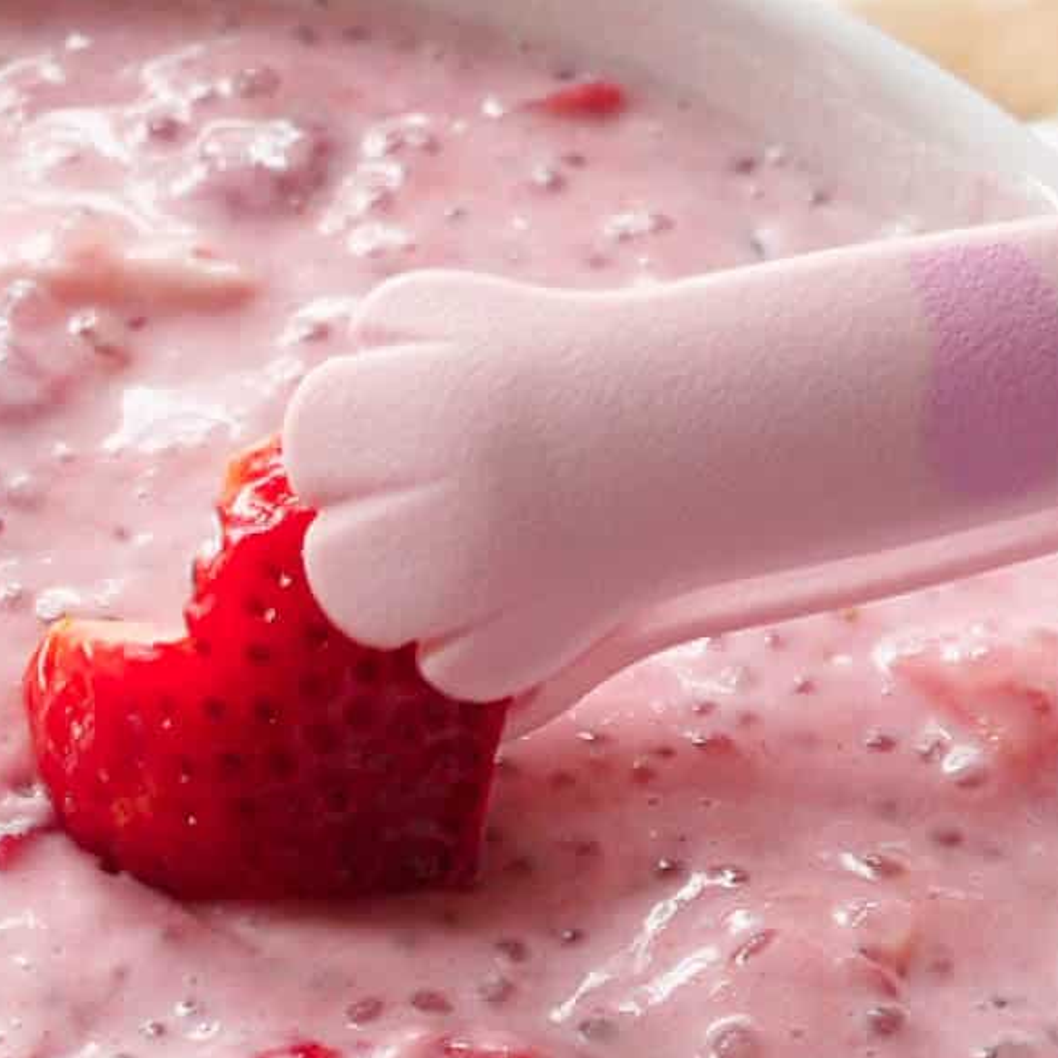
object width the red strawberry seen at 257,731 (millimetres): 34
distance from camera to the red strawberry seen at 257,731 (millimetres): 401
